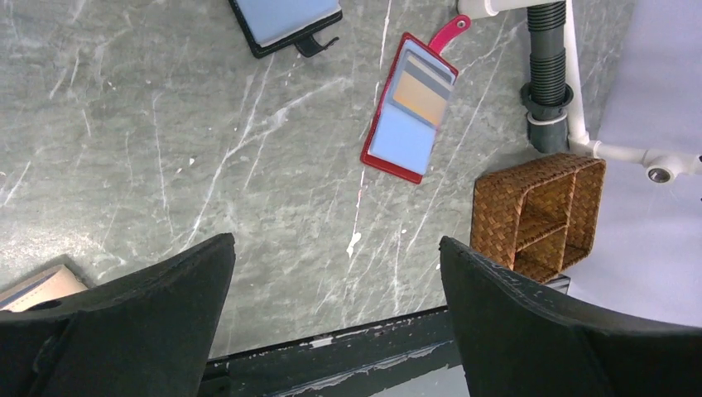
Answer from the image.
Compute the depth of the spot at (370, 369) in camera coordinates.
51.9 centimetres
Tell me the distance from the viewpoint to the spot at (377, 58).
40.0 centimetres
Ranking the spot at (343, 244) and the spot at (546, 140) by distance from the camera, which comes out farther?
the spot at (546, 140)
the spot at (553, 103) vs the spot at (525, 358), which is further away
the spot at (553, 103)
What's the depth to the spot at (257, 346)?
40.9 centimetres
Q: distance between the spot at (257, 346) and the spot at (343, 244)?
15.4 centimetres
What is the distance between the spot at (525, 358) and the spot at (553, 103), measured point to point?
56.1 centimetres
